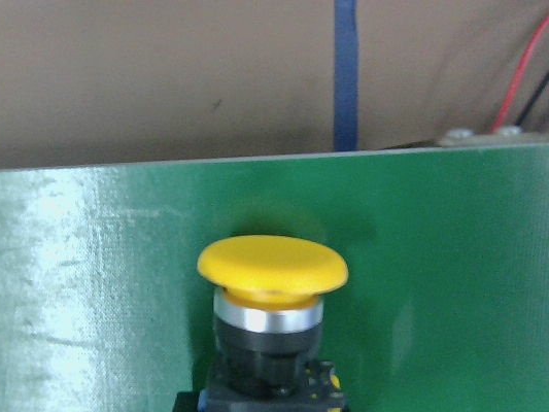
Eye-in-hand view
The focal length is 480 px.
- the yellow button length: 40 mm.
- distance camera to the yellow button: 123 mm.
